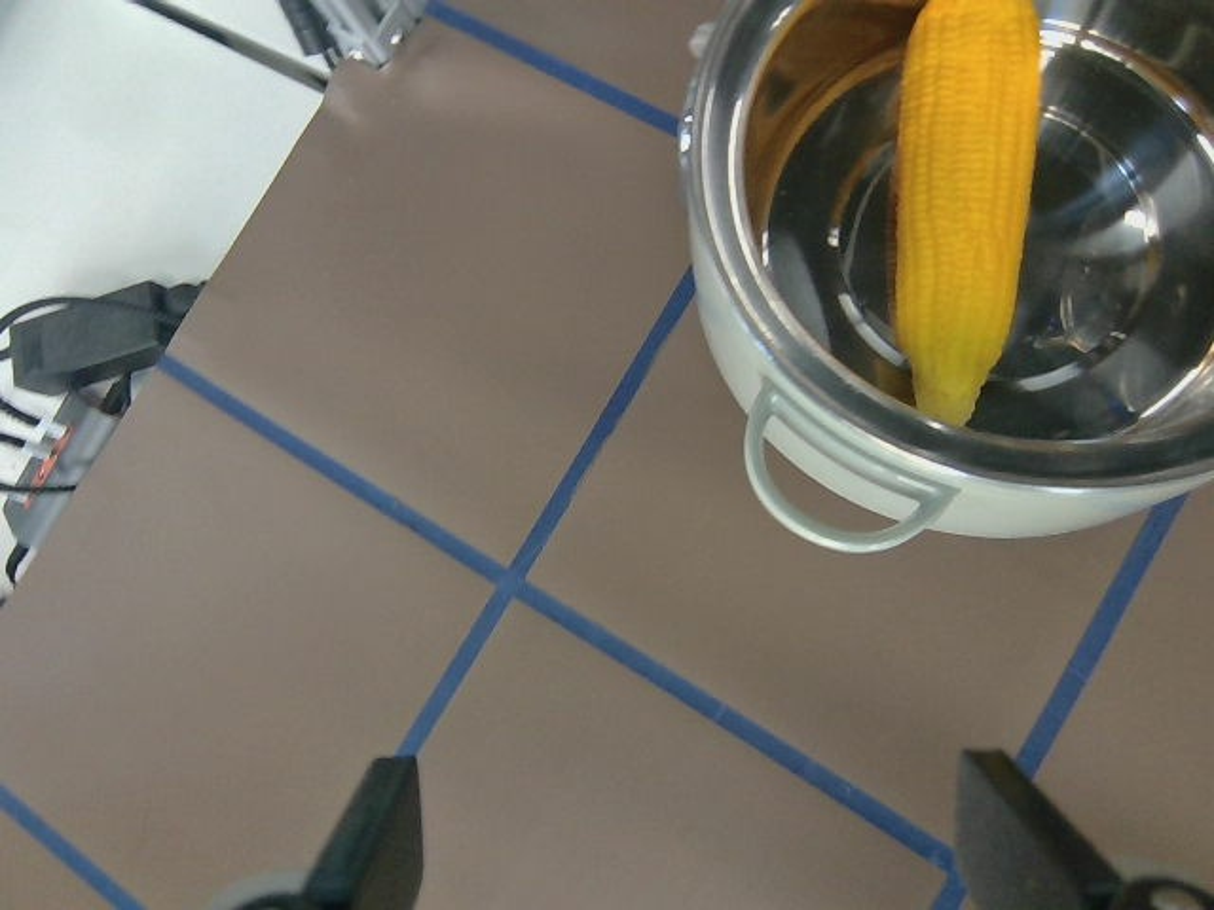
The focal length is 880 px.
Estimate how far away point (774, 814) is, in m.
0.389
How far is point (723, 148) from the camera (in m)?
0.308
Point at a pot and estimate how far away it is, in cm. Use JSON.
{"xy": [816, 171], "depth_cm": 37.9}
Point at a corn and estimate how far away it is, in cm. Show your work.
Location: (972, 76)
Endpoints: (897, 206), (1026, 214)
Size in the image = sqrt((1026 - 897)**2 + (214 - 206)**2) = 129 px
True size ~ 4.7 cm
Depth = focal length * true size / size in the image = 880 * 4.7 / 129 = 32.1 cm
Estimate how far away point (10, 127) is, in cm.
61.4
